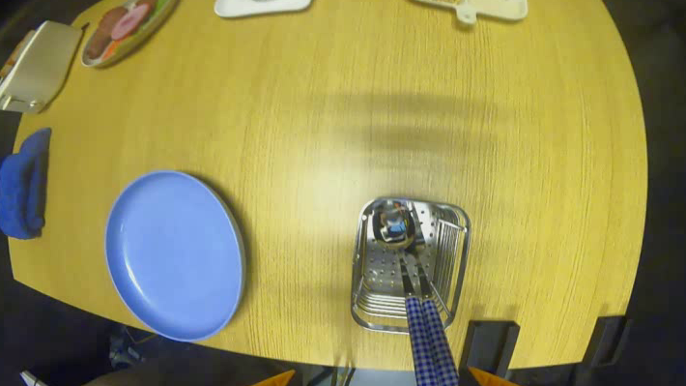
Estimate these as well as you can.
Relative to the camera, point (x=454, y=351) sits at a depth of 297 mm.
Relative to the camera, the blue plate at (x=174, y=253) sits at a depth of 341 mm.
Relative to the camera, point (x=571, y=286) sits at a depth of 277 mm.
